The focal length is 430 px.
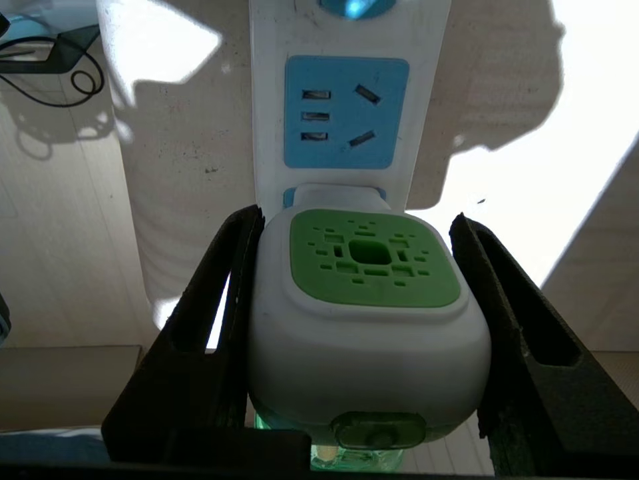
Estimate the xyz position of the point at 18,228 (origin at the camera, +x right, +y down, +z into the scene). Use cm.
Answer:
(-80.1, -3.1, 112.8)

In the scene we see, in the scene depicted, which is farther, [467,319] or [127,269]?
[127,269]

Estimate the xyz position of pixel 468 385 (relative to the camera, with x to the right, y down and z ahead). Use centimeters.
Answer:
(2.7, 2.6, 7.6)

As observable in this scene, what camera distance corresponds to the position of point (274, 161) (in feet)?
0.440

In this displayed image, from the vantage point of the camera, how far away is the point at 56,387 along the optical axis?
1.411 metres

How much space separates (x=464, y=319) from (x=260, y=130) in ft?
0.275

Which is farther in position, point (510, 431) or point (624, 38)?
point (624, 38)

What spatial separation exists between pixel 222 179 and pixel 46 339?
1556mm

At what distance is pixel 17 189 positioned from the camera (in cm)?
105.6

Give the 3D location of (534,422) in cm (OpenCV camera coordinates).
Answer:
(3.4, 2.9, 6.6)

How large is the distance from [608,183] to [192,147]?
0.175m

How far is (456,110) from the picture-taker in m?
0.157

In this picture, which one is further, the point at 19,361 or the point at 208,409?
the point at 19,361

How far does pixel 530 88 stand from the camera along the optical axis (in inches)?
6.05

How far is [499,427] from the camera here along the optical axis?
78mm

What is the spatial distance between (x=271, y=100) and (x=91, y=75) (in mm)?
913

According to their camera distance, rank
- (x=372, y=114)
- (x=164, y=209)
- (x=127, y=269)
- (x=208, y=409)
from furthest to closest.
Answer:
1. (x=127, y=269)
2. (x=164, y=209)
3. (x=372, y=114)
4. (x=208, y=409)

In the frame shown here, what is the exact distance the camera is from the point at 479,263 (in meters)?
0.094

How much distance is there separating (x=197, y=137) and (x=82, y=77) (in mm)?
887

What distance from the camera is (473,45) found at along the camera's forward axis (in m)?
0.142

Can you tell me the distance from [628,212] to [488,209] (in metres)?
0.068

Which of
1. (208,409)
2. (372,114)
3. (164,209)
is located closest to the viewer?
(208,409)

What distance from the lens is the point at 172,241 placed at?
0.611 feet
